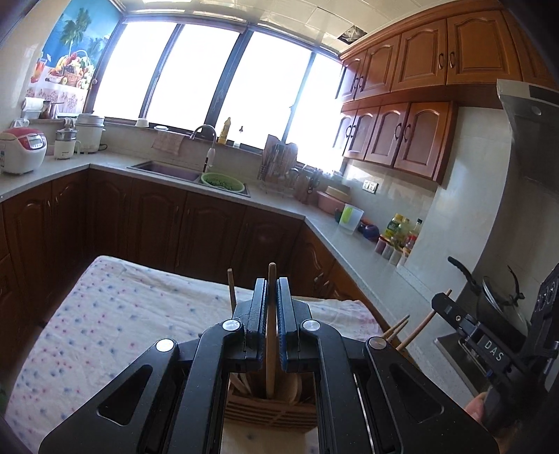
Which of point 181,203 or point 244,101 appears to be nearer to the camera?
point 181,203

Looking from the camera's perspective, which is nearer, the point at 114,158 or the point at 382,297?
the point at 382,297

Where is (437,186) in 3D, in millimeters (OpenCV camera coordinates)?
(817, -207, 795)

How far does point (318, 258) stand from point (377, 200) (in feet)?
2.565

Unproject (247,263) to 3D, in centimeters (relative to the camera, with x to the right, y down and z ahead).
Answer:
(-13.4, 21.7, 136.0)

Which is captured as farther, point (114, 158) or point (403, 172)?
point (114, 158)

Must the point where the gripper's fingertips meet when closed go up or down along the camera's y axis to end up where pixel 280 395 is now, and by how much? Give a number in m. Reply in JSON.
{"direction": "down", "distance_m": 0.150}

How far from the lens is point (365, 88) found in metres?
1.127

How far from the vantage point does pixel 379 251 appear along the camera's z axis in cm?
105.1

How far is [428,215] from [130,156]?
6.482 ft

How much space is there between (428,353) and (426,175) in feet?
2.411

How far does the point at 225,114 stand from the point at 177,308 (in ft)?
5.599

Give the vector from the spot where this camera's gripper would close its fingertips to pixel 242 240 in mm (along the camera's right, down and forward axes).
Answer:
(-159, 32, 1166)

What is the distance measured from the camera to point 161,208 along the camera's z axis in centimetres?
113.8

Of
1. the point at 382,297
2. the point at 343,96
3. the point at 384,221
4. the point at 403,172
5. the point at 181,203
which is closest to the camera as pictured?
the point at 382,297

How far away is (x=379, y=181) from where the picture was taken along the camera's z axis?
1.461 meters

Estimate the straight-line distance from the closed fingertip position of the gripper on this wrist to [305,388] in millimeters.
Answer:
178

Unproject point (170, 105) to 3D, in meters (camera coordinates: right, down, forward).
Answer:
(-0.867, -1.095, 1.534)

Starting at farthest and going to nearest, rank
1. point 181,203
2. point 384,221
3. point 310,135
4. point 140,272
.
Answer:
1. point 310,135
2. point 384,221
3. point 181,203
4. point 140,272

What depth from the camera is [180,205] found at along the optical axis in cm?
115.2

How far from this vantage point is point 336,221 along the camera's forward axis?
1420 millimetres

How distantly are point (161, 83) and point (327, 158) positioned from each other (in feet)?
5.604

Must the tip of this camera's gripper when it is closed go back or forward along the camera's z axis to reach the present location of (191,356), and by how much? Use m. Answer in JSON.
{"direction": "back", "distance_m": 0.067}

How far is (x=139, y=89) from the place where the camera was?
138.8 centimetres

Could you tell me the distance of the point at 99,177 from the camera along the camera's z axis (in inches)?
38.71

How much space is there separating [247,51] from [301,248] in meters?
1.767

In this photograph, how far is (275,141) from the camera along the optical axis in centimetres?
156.6
